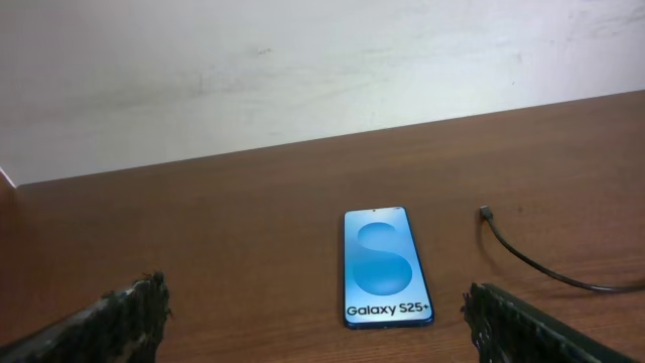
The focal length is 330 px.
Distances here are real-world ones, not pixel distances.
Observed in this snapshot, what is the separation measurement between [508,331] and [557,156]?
481mm

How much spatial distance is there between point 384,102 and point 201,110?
1.075 ft

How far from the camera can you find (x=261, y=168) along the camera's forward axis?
1.788ft

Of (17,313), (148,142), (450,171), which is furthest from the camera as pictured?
(148,142)

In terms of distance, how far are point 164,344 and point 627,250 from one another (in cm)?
43.1

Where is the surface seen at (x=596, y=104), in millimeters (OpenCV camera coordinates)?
(500, -143, 594)

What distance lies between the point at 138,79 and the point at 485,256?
0.57m

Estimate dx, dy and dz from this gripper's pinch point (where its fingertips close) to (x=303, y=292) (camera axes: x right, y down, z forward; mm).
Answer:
(-18, 72, 217)

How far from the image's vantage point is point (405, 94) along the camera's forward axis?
591 mm

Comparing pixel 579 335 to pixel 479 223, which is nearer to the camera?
pixel 579 335

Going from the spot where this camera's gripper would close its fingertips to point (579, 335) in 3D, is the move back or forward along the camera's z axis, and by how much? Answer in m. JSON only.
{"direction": "back", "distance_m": 0.029}

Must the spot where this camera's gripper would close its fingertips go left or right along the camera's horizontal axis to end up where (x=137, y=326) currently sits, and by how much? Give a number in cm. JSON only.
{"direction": "left", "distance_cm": 4.7}

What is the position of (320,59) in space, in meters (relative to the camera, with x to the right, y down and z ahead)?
(-0.004, -0.205, 0.550)

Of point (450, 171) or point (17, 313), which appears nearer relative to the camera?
point (17, 313)

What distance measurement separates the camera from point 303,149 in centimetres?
58.5

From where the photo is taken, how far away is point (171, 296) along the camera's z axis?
32.9 centimetres

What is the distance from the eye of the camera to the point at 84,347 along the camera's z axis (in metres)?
0.07

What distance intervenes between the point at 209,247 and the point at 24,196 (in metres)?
0.44

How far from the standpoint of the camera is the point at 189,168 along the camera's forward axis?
0.58m

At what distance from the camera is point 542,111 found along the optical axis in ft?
1.96

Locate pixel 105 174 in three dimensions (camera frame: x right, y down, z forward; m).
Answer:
(-0.408, -0.013, 0.607)

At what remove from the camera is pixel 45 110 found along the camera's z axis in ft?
1.81

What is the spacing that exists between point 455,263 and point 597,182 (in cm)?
23.9

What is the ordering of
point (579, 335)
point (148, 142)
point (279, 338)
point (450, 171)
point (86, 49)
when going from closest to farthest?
1. point (579, 335)
2. point (279, 338)
3. point (450, 171)
4. point (86, 49)
5. point (148, 142)

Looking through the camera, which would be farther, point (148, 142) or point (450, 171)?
point (148, 142)

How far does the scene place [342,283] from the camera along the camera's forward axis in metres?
0.32

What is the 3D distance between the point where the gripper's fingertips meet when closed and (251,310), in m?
0.23
